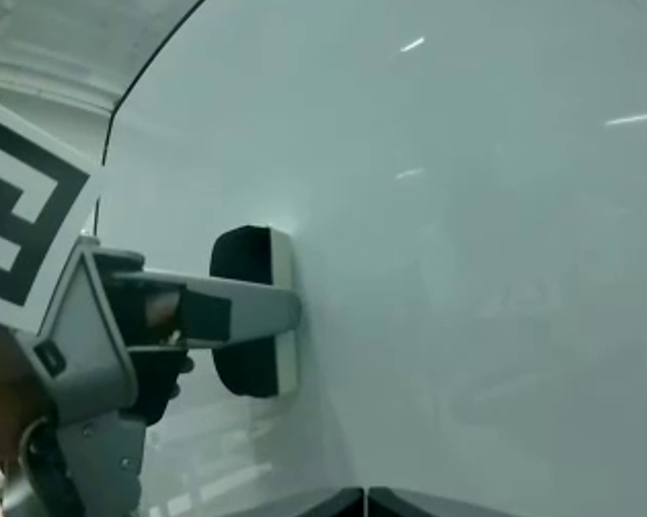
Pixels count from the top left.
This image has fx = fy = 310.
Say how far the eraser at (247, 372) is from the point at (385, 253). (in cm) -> 11.3
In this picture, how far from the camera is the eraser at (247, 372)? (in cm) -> 18.6
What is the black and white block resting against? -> A glossy white surface
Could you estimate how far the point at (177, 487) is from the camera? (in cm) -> 28.7
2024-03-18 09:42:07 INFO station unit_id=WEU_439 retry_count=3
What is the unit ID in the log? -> WEU_439
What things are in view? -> Grey gripper, black and white block, printed marker, glossy white surface, part of a hand
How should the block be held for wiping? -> Grip it firmly by the black part and keep the pale side flat against the surface.
